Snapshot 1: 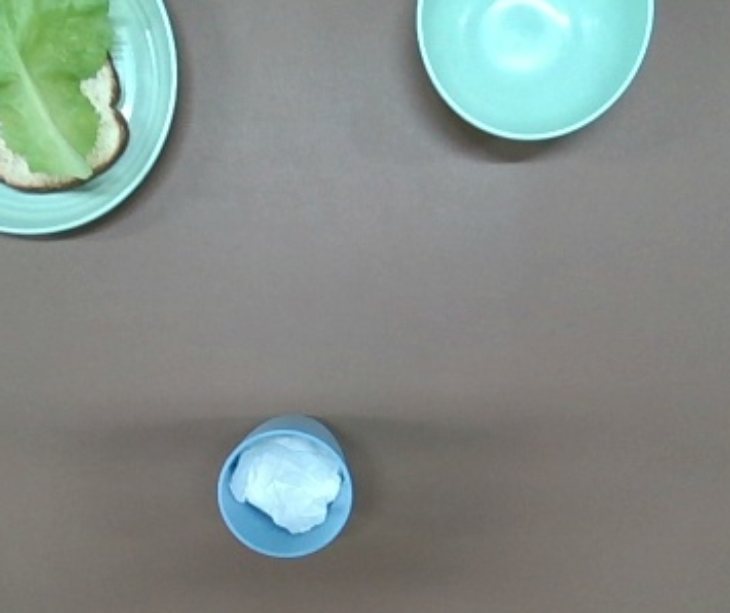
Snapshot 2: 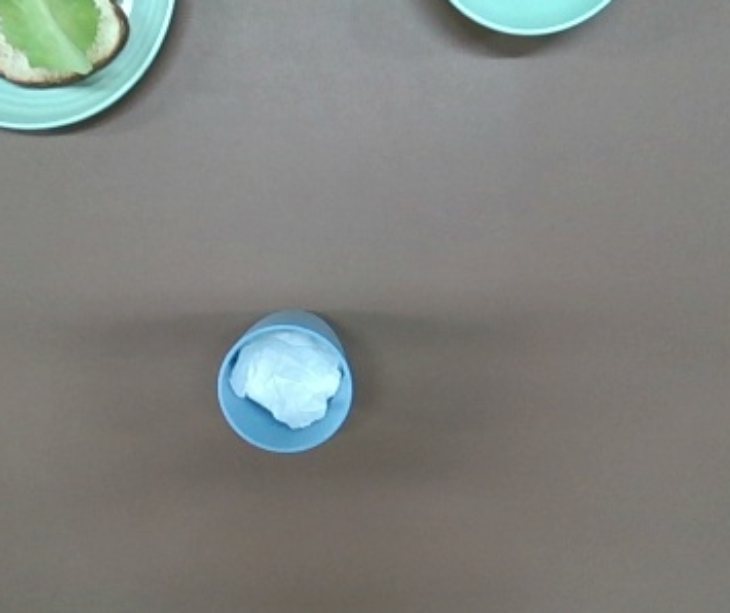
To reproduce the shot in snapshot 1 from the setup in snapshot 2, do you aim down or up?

up

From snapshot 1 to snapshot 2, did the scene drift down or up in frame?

up

